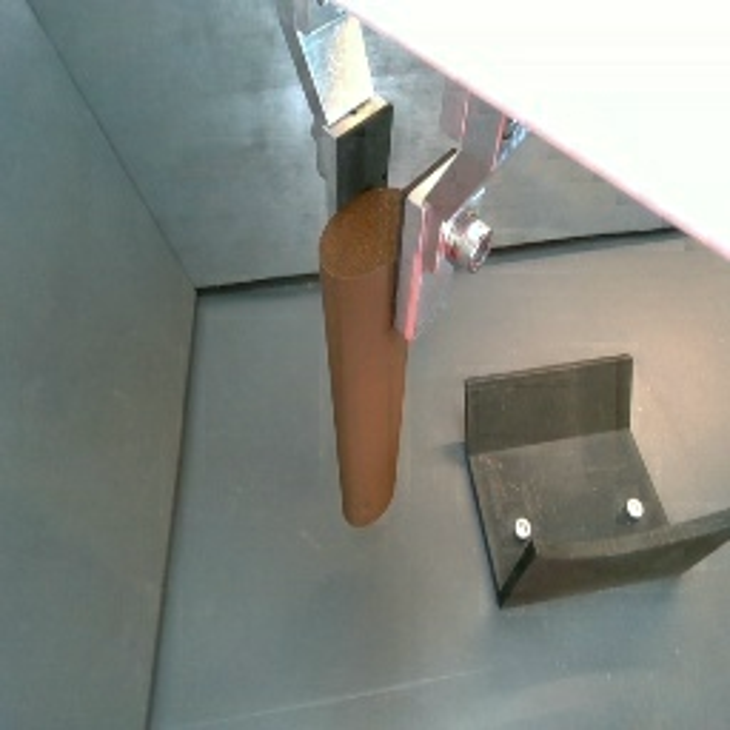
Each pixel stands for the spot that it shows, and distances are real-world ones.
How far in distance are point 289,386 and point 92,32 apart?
272mm

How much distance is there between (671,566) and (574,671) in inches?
2.90

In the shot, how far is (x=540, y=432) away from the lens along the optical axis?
1.025ft

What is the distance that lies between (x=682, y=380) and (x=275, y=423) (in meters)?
0.31

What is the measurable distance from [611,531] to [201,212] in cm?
36.1

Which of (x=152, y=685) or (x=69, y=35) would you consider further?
(x=69, y=35)

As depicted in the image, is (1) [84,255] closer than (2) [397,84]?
Yes

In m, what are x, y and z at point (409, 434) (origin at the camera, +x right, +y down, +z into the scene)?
(0.039, 0.037, 0.329)

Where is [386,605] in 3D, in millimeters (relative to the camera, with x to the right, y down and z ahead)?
(19, 110, 275)

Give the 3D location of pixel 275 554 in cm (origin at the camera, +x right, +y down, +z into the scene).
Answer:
(-5.3, 9.2, 29.2)

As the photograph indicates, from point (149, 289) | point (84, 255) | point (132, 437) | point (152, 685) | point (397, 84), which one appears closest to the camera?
point (152, 685)

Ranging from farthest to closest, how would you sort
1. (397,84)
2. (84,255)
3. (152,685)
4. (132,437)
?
(397,84) → (84,255) → (132,437) → (152,685)

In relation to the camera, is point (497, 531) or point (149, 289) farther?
point (149, 289)

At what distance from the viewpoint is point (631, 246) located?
1.342 feet

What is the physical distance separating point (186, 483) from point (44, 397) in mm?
97

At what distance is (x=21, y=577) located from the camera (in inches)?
8.79

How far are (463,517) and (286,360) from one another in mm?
164

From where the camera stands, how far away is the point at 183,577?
286 millimetres

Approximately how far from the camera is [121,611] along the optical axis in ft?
0.83

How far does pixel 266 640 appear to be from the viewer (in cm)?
26.9

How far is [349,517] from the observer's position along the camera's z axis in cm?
24.8

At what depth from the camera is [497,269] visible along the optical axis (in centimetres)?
40.1

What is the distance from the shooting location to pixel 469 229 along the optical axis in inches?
4.37
